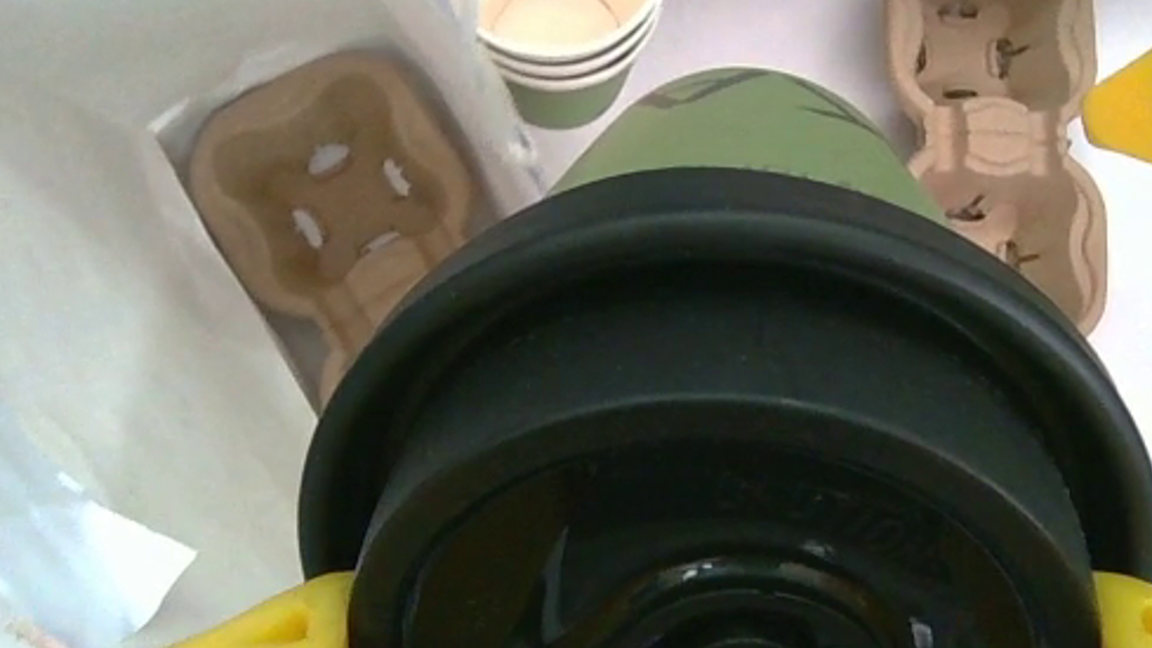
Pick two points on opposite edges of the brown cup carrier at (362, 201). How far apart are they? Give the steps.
Physical size: about 11.3 cm
Edge pixels: (238, 276), (462, 141)
Apparent size = sqrt((462 - 238)^2 + (276 - 141)^2) = 262 px
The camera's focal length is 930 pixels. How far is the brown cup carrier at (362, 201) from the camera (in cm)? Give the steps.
Distance from the camera = focal length * physical size / apparent size = 930 * 11.3 / 262 = 40.1 cm
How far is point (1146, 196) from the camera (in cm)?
51.2
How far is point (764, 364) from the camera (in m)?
0.07
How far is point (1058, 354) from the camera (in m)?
0.08
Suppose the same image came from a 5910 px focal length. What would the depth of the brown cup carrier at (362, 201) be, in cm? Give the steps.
Distance from the camera = focal length * physical size / apparent size = 5910 * 11.3 / 262 = 254.9 cm
